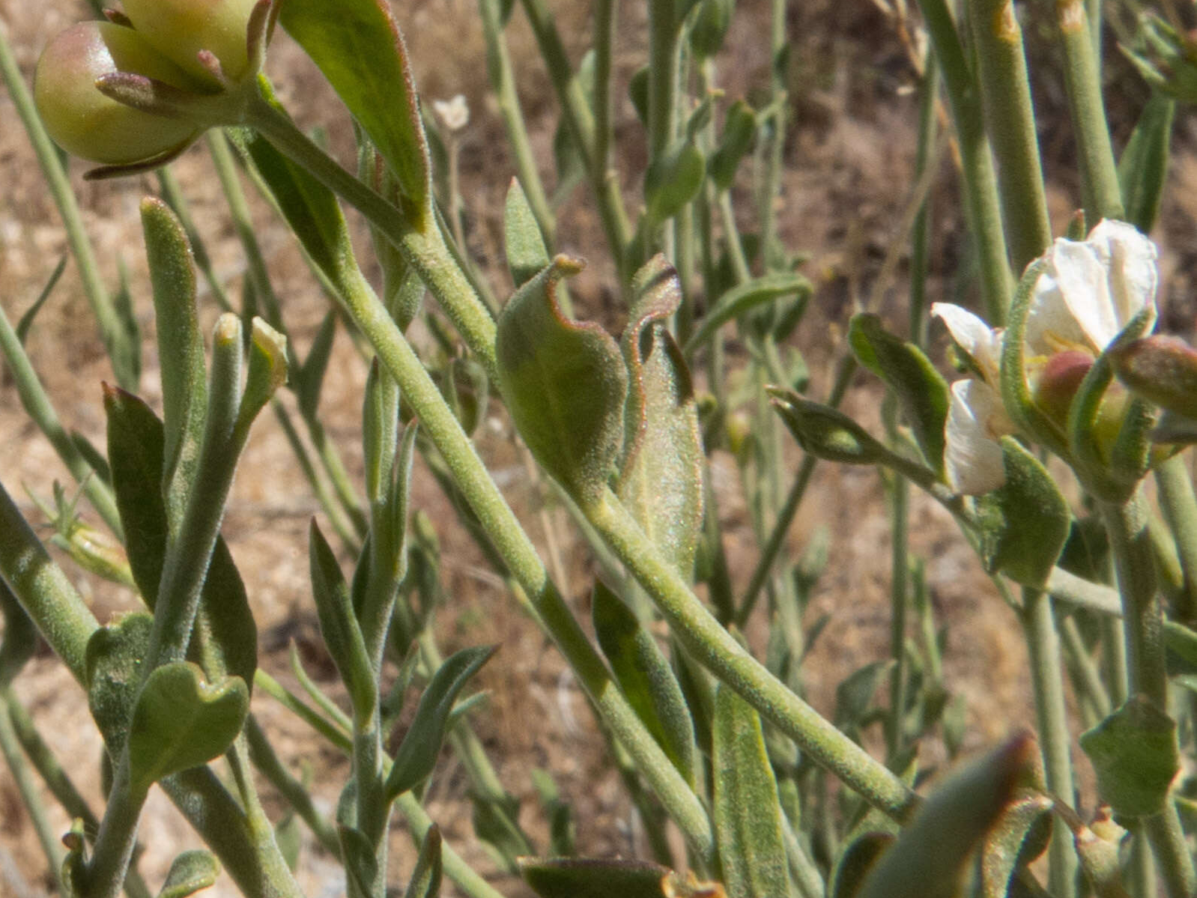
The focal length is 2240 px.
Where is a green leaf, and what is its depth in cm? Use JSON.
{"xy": [347, 28], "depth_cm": 8.6}
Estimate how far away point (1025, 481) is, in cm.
9.8
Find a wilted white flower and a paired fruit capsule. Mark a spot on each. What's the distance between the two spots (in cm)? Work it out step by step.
Wilted white flower: at (1053, 344), depth ~ 9.7 cm
Paired fruit capsule: at (156, 41), depth ~ 8.5 cm
Gap in the image plane ~ 3.9 cm
Depth gap = 9.7 - 8.5 = 1.2 cm
Distance = sqrt(gap in the image plane**2 + depth gap**2) = sqrt(3.9**2 + 1.2**2) = 4.1 cm
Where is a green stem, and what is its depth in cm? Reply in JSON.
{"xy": [519, 555], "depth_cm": 8.9}
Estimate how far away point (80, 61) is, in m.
0.086
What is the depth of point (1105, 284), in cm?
9.5
